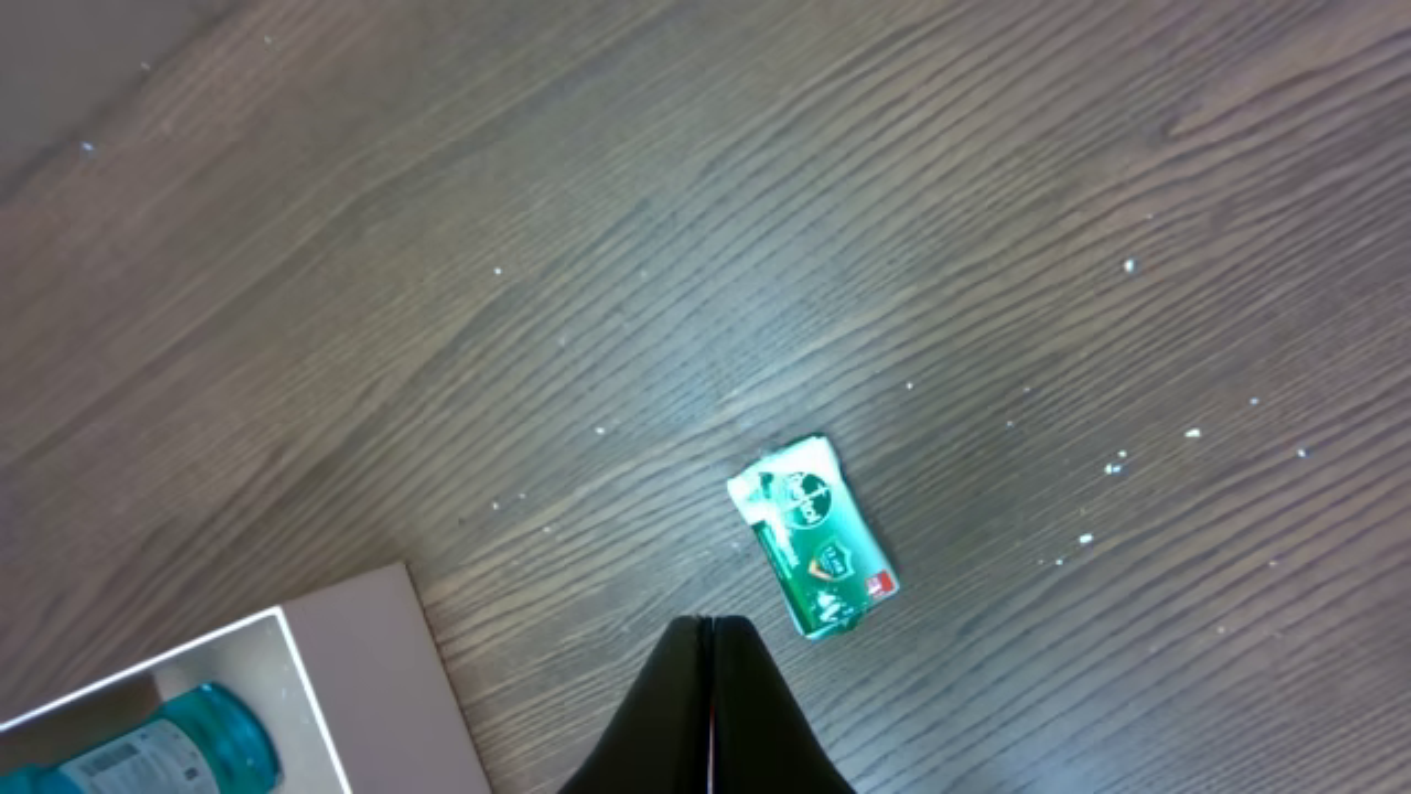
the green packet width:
5cm
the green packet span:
9cm
